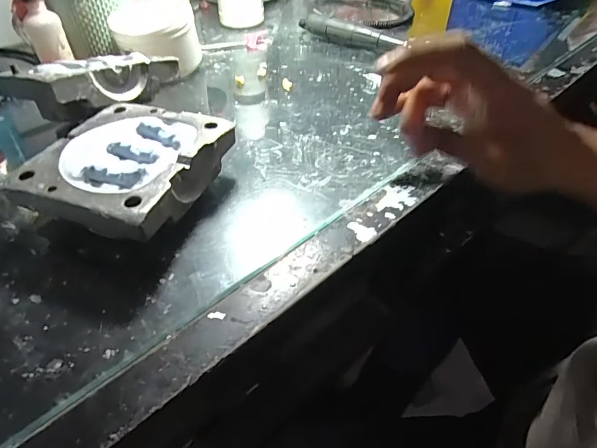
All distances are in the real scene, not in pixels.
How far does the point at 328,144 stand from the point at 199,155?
0.12 m

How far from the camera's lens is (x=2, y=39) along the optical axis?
1.966ft

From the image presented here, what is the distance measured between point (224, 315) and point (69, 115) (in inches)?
9.38

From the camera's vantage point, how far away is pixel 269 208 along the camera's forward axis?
30.5cm

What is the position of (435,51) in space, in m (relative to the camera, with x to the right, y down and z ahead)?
(0.077, -0.097, 0.236)

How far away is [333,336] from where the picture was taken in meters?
0.68

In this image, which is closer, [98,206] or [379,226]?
[98,206]

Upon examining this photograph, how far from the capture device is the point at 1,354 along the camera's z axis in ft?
0.71

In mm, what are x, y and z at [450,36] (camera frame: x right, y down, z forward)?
(202, -249, 563)

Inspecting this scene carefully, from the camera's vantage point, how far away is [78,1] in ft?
1.50

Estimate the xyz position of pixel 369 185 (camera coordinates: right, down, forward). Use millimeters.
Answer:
(55, -30, 324)

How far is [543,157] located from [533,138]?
1.8cm

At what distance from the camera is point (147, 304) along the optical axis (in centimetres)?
24.1

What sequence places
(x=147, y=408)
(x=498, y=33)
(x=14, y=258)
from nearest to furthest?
(x=147, y=408), (x=14, y=258), (x=498, y=33)

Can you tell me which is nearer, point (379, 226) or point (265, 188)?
point (379, 226)

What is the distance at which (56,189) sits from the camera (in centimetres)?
25.9

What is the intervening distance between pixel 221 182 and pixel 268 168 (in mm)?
41

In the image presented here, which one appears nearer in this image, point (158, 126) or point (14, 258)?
point (14, 258)

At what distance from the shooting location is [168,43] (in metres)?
0.44

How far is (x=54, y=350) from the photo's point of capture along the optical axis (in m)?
0.22

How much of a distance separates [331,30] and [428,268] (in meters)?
0.35

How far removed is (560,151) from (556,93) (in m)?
0.21

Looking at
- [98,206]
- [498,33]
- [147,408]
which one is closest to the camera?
[147,408]
